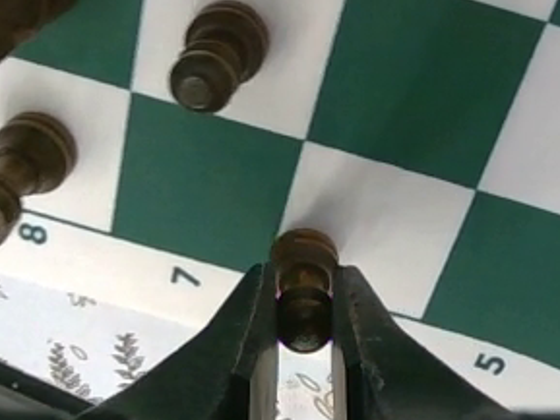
Looking at the dark pawn seen at 303,254 and the point at 247,399, what sits nearer the lens is the point at 247,399.
Looking at the point at 281,248 and the point at 6,0, what sits nearer the lens is the point at 6,0.
The z-distance from the camera to the point at 431,223 is 163 mm.
As far as I can tell, the point at 539,312 is 170 mm from the camera.
Between the dark pawn seen at 303,254 and the point at 281,248, the distance is 7 mm.
